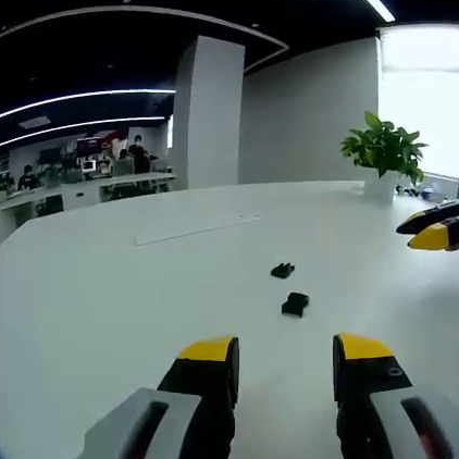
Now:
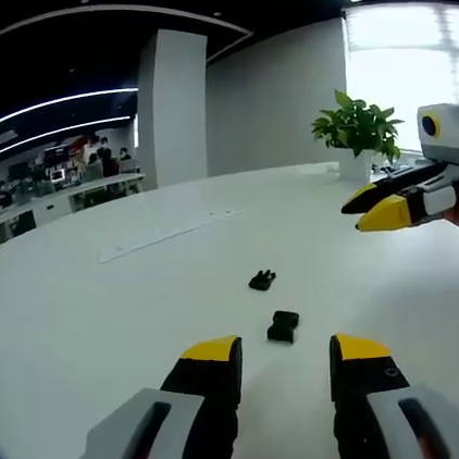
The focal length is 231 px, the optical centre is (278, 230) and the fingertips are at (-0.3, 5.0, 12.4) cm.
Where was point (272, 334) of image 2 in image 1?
[286, 308]
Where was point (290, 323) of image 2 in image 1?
[302, 303]
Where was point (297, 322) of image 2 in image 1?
[307, 303]
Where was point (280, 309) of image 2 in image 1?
[295, 291]
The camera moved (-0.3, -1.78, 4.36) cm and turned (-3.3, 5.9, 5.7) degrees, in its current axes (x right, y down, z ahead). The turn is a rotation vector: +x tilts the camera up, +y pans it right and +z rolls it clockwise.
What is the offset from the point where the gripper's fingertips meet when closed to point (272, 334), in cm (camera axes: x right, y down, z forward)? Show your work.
Match in image 1: (286, 308)
Lens distortion: too large to triangulate
Depth ≈ 15.7 cm
Right of the camera ≈ -0.4 cm
Down from the camera ≈ 7.6 cm
Offset = (right, down, depth) − fingertips = (-0.4, 7.6, 15.7) − (-0.3, 5.0, 12.4) = (-0.1, 2.6, 3.3) cm
Would closing now pinch that exact spot? no
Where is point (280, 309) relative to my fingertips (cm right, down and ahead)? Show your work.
Match in image 1: (295, 291)
Lens distortion: small
Without the rotation = (295, 291) rotated by (3.3, -5.9, -5.7) degrees = (276, 276)
Disparity in y = 276 − 309 = -33 px
Pixels from centre = 276 − 230 = 46 px
Depth = (focal length × move down − pixels from centre × move ahead) / disparity = (231 × (-1.78) − 46 × 4.36) / (-33) = (-411.18 − 200.56) / (-33) = -611.74 / (-33) = 18.5 cm
Right of the camera ≈ 0.2 cm
Down from the camera ≈ 6.6 cm
Offset = (right, down, depth) − fingertips = (0.2, 6.6, 18.5) − (-0.3, 5.0, 12.4) = (0.5, 1.6, 6.1) cm
Would closing now pinch that exact spot? no
